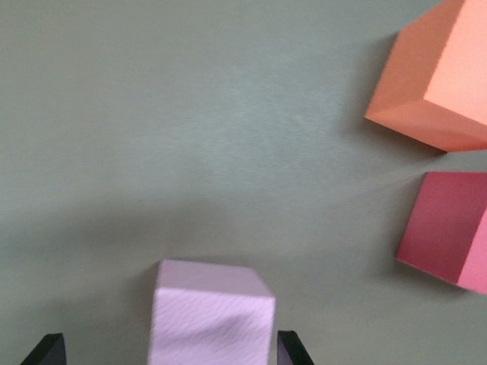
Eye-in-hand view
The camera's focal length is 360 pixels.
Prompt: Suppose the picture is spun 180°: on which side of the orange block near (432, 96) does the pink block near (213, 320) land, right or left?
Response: Right.

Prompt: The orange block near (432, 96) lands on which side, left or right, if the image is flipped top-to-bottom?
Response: Right.

